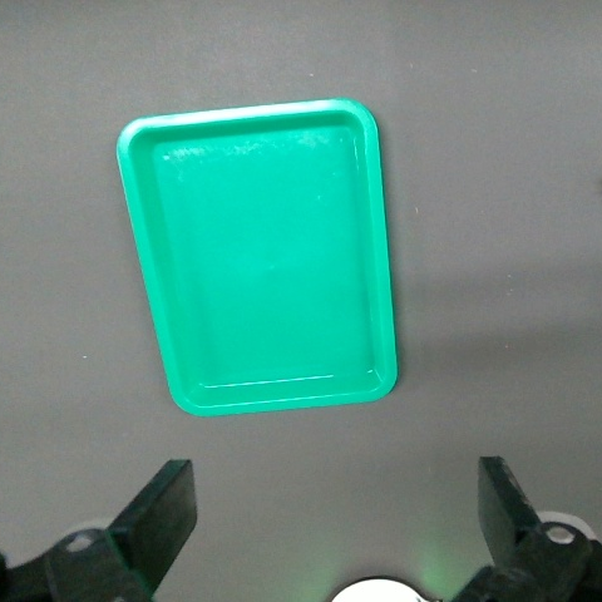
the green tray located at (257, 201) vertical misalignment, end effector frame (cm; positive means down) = -14
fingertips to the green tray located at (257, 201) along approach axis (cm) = 38
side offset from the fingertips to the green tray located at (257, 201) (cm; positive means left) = 11
